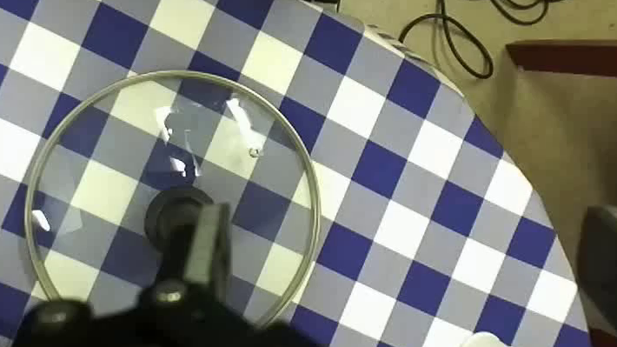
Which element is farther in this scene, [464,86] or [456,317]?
[464,86]

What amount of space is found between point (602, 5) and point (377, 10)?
20.82 inches

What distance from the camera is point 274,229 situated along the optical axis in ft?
1.88

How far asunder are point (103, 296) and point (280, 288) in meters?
0.15

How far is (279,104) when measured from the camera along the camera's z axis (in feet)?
1.87

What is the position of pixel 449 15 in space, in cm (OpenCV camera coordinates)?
(30.5, -34.4, 139.0)

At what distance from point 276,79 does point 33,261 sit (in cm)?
25.9

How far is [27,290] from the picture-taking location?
1.748 ft

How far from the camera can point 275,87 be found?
568mm

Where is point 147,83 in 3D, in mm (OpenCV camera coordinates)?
(-138, -77, 540)

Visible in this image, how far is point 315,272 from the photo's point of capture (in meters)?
0.59

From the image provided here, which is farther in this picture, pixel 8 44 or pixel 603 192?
pixel 603 192

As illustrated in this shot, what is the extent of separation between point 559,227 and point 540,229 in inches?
36.77

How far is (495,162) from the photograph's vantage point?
0.62m

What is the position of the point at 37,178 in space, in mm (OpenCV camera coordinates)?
(-226, 4, 524)

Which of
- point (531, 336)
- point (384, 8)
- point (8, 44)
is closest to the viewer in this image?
point (8, 44)

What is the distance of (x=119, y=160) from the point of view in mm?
540

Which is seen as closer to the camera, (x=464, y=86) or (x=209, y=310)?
(x=209, y=310)

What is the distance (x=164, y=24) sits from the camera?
21.36 inches

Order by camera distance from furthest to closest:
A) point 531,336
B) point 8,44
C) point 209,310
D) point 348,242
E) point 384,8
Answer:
point 384,8 → point 531,336 → point 348,242 → point 8,44 → point 209,310

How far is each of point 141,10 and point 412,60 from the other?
0.25 m

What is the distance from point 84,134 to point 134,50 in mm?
83

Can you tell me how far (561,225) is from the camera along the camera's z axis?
1498mm
